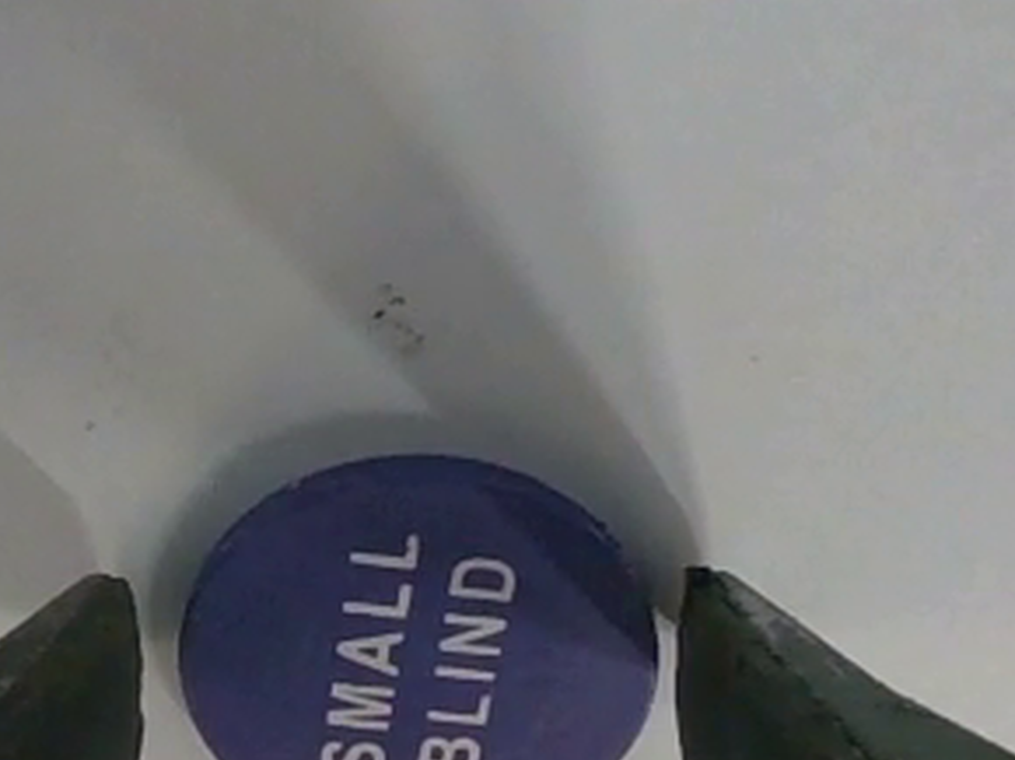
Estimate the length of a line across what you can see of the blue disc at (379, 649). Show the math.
True size ~ 4.7 cm
Endpoints: (180, 649), (656, 649)
Size in pixels = 656 - 180 = 476 px
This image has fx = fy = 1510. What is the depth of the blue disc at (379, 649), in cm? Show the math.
Depth = focal length * true size / size in pixels = 1510 * 4.7 / 476 = 14.9 cm
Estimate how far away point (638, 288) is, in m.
0.133
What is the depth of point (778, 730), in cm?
10.6
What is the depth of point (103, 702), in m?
0.126
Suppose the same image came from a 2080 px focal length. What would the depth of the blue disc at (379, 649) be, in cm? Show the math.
Depth = focal length * true size / size in pixels = 2080 * 4.7 / 476 = 20.5 cm
